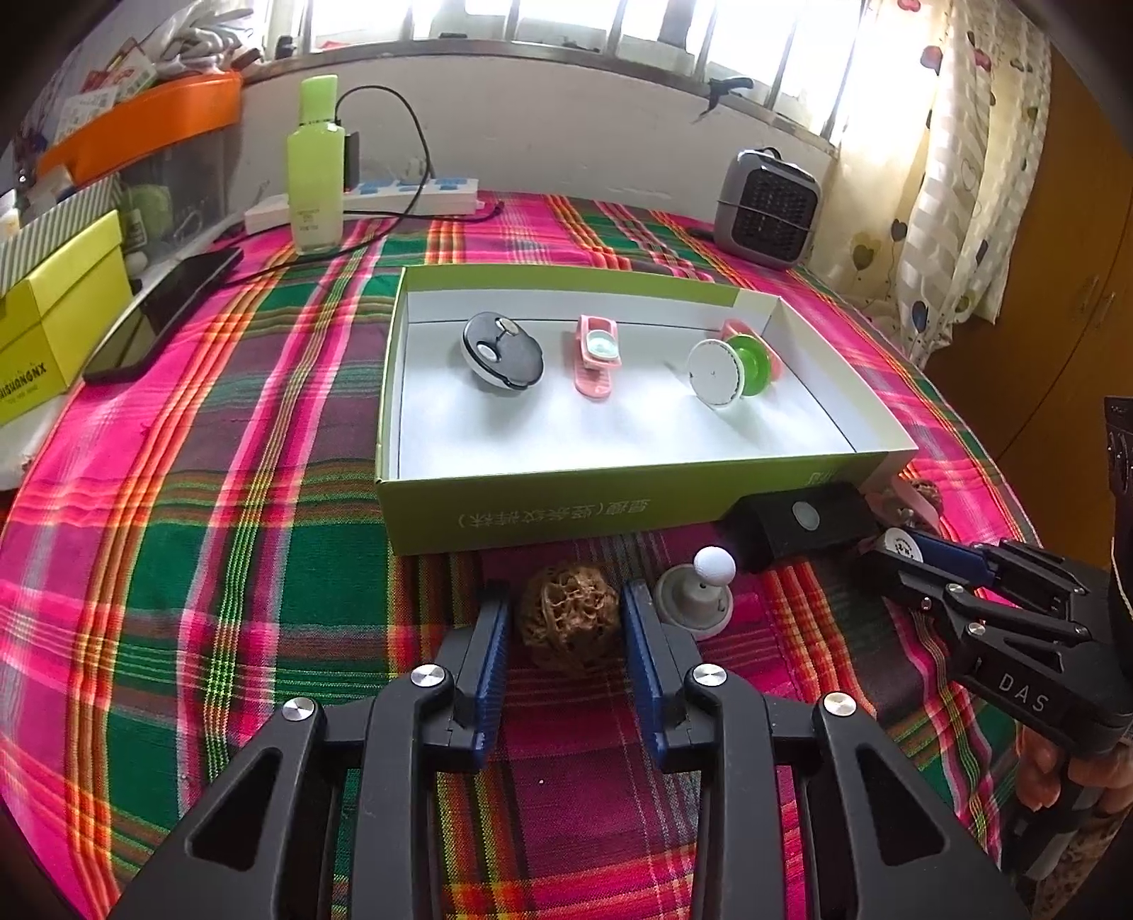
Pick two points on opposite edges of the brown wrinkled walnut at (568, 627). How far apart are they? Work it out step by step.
Physical size ≈ 2.8 cm
Opposite edges: (566, 671), (571, 564)
Size in the image = √((571 - 566)² + (671 - 564)²) = 107 px
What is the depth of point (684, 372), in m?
0.225
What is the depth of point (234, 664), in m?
0.095
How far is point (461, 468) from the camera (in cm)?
15.8
